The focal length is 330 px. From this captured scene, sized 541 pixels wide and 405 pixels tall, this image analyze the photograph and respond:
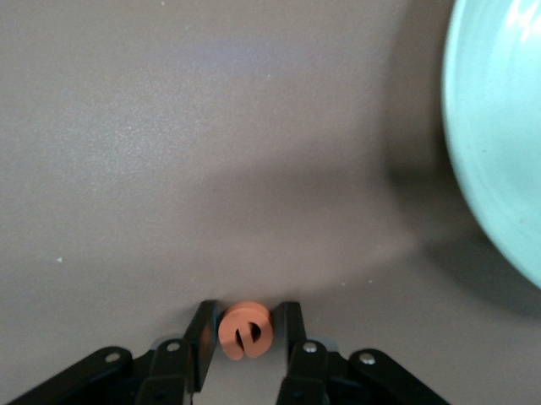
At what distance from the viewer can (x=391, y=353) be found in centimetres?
15.7

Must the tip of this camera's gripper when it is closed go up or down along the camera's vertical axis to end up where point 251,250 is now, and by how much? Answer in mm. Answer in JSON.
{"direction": "up", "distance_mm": 38}

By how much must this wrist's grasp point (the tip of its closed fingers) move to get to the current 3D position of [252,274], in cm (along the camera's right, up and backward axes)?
(0.1, 2.6, 1.0)

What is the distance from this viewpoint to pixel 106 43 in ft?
0.463

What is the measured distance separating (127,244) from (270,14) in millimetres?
121

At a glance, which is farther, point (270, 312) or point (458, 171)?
point (270, 312)

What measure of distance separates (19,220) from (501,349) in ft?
0.780

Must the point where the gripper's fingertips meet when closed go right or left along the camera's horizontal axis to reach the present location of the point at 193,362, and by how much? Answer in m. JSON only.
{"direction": "left", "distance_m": 0.019}

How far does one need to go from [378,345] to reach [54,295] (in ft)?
0.520

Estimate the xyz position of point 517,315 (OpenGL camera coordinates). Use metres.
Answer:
(0.116, -0.053, -0.153)

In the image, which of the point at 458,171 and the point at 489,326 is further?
the point at 489,326

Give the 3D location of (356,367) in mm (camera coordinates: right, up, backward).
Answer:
(27, -53, -105)

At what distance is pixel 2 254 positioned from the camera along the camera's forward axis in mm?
155

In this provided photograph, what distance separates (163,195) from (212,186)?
23 mm

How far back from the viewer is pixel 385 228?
149 mm

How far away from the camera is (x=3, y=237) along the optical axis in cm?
15.3

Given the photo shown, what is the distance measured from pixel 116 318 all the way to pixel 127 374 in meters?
0.056

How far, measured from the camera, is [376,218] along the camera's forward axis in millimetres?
148

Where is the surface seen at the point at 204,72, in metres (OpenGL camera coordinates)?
(-0.029, 0.057, -0.142)

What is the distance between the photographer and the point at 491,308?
6.01 inches

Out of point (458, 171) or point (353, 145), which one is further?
point (353, 145)

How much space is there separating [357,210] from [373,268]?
29mm

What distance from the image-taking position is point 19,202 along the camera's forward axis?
0.151m

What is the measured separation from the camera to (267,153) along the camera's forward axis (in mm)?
146

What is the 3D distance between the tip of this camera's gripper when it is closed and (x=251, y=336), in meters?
0.019
